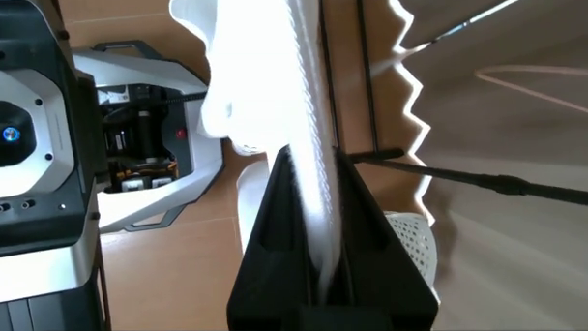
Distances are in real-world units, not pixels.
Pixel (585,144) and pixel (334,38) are 91 cm apart.
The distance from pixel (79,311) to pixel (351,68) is 121 cm.
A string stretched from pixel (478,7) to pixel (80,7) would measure 133 cm.
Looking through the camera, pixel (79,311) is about 36 cm away.
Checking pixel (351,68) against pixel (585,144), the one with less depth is pixel (585,144).
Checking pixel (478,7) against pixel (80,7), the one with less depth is pixel (478,7).
